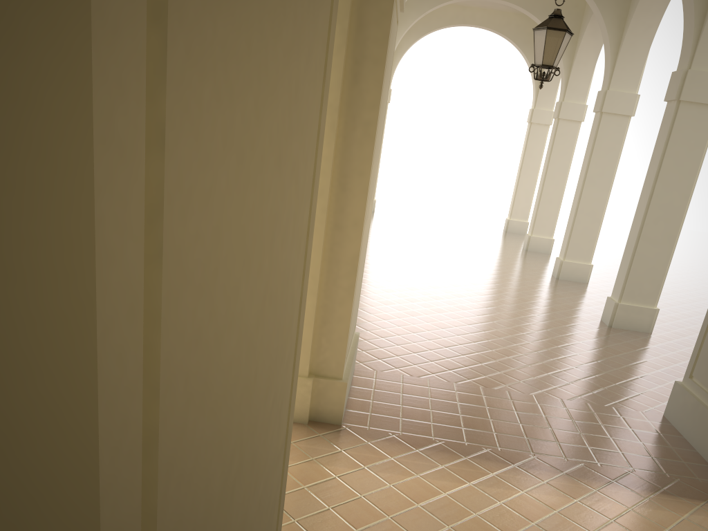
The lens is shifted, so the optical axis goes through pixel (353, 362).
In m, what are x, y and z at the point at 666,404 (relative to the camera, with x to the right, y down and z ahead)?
(3.48, 0.48, 6.74)

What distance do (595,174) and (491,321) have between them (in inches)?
225

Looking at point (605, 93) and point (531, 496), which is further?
point (605, 93)

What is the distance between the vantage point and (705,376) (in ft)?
20.2

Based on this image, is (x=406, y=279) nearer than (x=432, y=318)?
No

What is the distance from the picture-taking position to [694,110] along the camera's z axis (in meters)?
9.06

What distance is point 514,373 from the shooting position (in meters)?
7.42

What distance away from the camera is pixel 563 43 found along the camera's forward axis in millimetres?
7301

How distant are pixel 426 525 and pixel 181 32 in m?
3.97

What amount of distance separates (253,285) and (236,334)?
0.41 feet

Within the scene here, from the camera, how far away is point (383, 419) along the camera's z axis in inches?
225

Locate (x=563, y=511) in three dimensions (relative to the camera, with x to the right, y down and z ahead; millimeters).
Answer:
(1603, 1145, 4625)

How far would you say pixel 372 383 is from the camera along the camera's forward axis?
21.4ft

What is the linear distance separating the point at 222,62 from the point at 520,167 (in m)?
21.3

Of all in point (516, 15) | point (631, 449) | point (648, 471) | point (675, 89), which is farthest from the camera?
point (516, 15)

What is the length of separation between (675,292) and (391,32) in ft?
39.3

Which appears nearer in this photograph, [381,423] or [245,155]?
[245,155]

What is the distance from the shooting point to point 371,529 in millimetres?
4094

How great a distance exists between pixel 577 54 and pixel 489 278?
7.20 metres

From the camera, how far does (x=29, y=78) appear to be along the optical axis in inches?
18.2

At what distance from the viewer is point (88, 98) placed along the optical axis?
462 mm

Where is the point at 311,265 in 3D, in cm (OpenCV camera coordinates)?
(-35, -79, 496)

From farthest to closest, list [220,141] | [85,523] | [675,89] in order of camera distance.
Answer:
[675,89]
[220,141]
[85,523]
